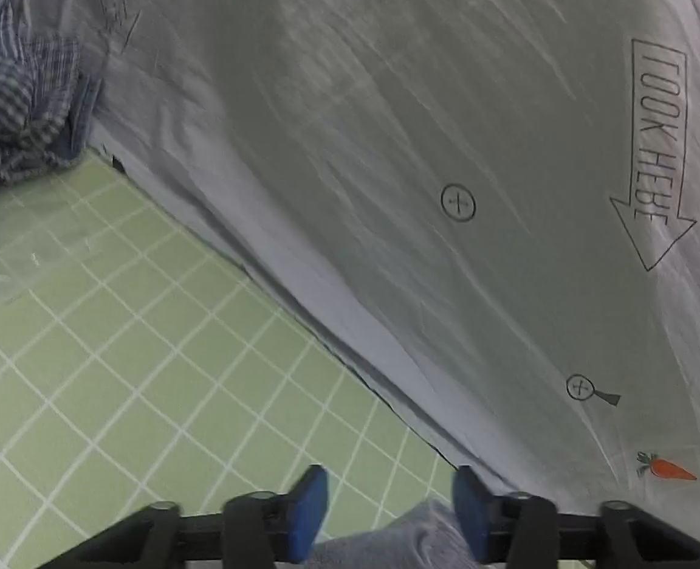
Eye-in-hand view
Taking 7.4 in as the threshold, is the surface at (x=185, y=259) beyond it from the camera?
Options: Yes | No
Yes
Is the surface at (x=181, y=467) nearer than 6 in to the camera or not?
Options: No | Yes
No
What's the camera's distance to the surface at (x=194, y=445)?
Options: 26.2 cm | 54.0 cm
26.2 cm
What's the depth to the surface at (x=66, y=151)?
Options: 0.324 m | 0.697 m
0.324 m
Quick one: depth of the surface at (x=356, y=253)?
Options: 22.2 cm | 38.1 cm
38.1 cm
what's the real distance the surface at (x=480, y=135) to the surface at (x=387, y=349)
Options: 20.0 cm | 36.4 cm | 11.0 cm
20.0 cm
